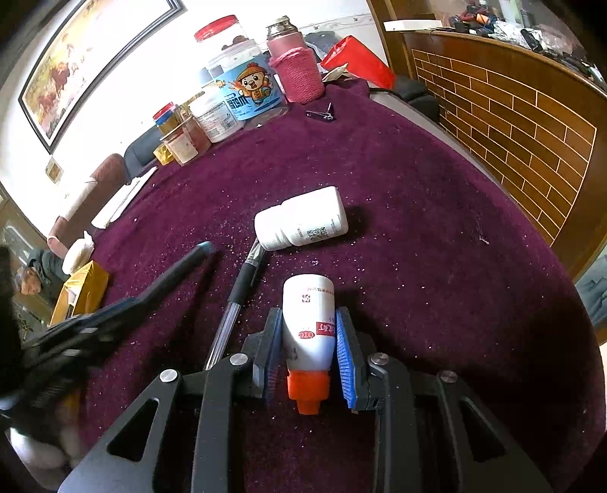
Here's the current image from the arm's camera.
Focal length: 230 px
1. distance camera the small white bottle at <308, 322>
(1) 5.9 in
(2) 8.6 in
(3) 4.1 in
3
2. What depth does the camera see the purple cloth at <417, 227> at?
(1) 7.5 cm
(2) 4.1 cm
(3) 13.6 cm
3
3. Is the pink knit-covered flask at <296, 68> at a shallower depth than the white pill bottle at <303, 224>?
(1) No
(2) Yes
1
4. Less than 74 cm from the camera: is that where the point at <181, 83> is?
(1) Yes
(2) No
2
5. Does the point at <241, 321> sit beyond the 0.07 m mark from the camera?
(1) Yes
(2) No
1
